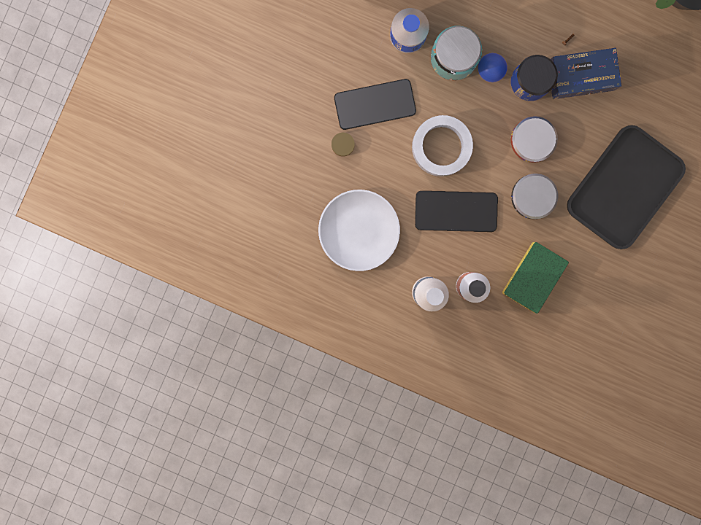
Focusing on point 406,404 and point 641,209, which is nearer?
point 641,209

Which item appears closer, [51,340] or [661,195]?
[661,195]

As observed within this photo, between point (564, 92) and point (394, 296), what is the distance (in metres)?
0.494

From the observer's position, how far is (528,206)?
2.660 meters

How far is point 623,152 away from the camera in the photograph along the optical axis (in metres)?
2.690

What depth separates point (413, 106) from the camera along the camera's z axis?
2.684 meters

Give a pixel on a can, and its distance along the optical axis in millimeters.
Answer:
(534, 77), 2582 millimeters

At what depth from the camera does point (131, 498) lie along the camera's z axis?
3.469 metres

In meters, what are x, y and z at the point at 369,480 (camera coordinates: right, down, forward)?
(0.045, 0.531, 3.469)

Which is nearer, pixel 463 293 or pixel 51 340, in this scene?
pixel 463 293

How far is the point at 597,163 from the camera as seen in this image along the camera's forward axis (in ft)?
8.790

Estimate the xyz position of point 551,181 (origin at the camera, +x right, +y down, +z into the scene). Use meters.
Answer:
(0.376, -0.151, 2.661)

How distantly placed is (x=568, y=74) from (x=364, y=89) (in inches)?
15.01

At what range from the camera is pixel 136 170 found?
8.837ft

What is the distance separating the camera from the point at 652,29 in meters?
2.691

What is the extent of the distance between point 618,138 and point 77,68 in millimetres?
1421

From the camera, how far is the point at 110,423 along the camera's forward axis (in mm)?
3467

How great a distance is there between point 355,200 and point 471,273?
0.263 meters
